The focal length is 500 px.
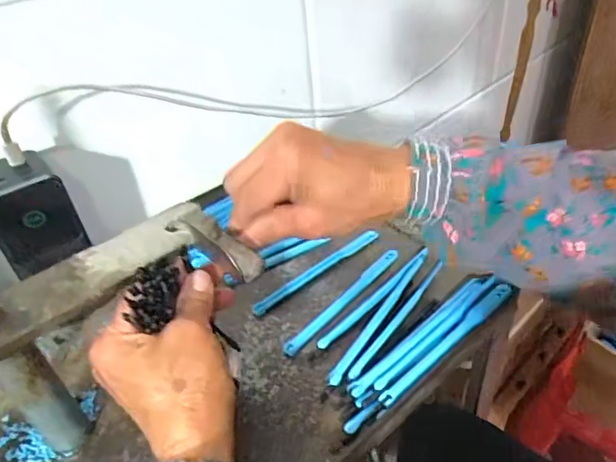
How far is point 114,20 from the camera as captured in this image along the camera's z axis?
0.416 m

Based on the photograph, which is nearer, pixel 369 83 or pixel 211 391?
pixel 211 391

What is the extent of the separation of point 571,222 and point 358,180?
0.434 feet

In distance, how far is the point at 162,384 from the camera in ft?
0.864

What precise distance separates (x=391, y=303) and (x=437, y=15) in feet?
2.128

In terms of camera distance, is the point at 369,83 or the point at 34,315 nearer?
the point at 34,315

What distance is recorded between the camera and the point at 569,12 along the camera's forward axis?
106.9cm

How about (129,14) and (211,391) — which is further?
(129,14)

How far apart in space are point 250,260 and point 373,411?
12.9 centimetres

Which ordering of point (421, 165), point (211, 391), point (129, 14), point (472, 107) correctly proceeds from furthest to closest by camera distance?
point (472, 107) > point (129, 14) > point (421, 165) > point (211, 391)

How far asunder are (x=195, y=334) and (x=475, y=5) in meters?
0.852

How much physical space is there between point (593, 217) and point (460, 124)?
2.131ft

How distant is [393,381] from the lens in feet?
1.107

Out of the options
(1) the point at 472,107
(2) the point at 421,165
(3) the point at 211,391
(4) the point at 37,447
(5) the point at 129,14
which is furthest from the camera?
(1) the point at 472,107

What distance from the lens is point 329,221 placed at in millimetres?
293

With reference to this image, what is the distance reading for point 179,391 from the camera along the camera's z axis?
0.261 metres

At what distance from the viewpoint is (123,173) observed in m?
0.470

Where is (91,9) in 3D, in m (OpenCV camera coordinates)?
(-0.165, -0.169, 0.401)

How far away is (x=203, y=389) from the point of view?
26.4 centimetres

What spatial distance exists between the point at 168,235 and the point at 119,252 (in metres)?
0.030

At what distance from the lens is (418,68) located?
3.159 feet

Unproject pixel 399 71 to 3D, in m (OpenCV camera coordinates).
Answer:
(0.176, -0.305, 0.947)

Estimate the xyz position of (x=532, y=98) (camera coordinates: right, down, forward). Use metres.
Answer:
(0.479, -0.281, 1.030)
